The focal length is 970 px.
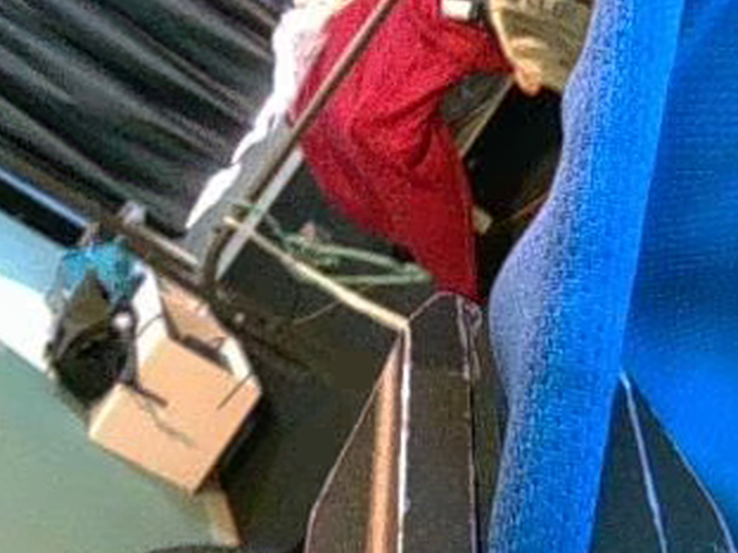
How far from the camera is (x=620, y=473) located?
74 mm

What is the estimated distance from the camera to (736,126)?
0.319 feet

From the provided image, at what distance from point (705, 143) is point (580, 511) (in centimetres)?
4.7

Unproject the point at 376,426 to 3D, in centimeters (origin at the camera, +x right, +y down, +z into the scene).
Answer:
(0.1, 1.2, 8.2)

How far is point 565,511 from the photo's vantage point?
0.224 ft

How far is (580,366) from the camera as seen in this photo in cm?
7.0

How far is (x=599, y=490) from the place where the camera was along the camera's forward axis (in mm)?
71

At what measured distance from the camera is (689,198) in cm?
10.1

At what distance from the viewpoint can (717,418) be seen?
108mm

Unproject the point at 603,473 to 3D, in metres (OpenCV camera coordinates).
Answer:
(0.018, 0.015, 0.074)

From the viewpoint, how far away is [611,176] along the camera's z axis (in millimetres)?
72

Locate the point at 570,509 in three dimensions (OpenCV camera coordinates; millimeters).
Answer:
(14, 16, 68)

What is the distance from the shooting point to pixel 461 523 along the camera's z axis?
0.072m
